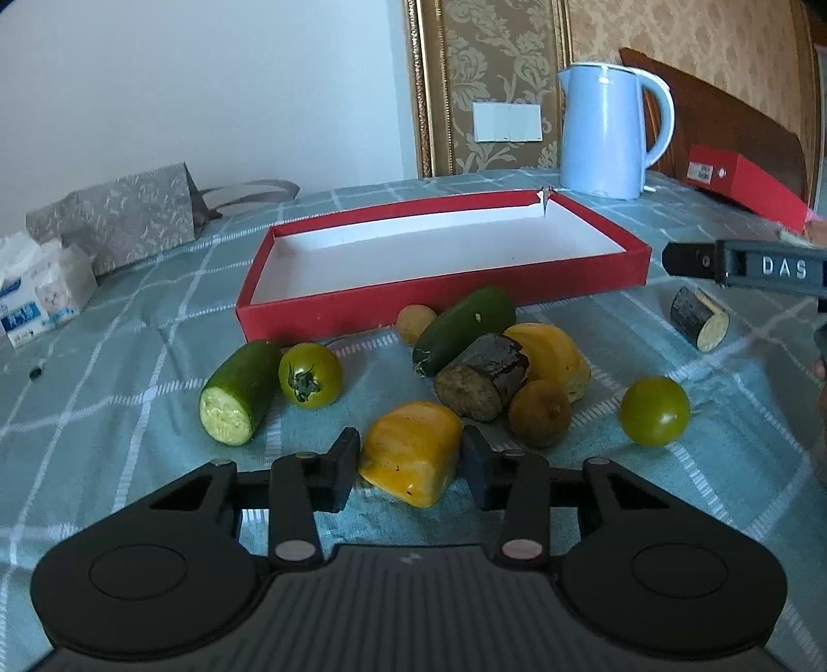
- Would the cut cucumber sit on the left once the photo is rotated through 180 degrees?
= no
- Taking x to grow rightward, would the offset dx = x_centre - x_object for the grey bag near 119,220 be negative or positive?
= positive
- Which direction word would mislead someone about where the green tomato near 310,375 is relative to the dark stub, right or left?
= right
- From the camera's view, which side of the cut cucumber should you push, right or left, to slide it toward the dark stub?
= left
- Which way does the green tomato near 310,375 slide in the picture if it's pulled away from the kiwi, right or left?
= left
